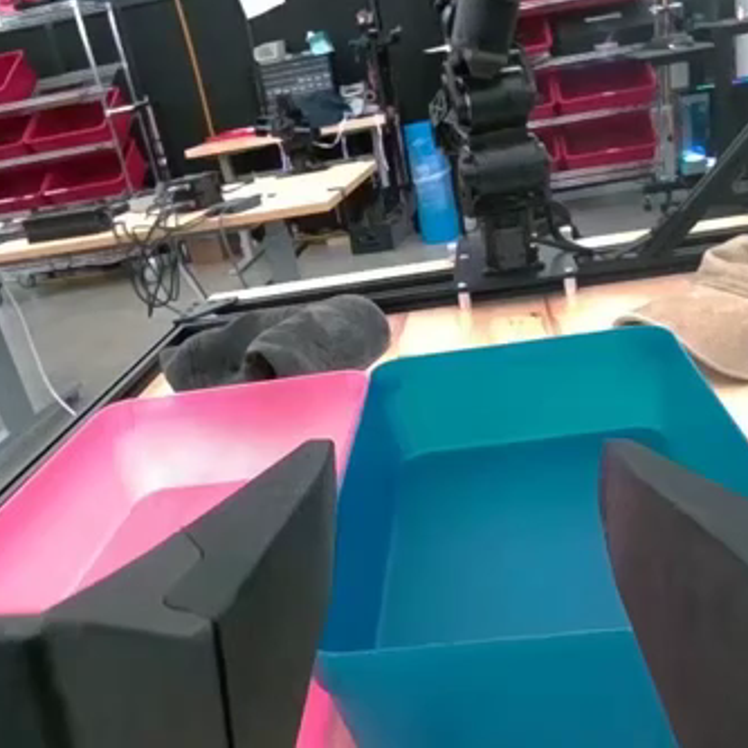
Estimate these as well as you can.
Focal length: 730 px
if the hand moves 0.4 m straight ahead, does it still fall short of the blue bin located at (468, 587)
No
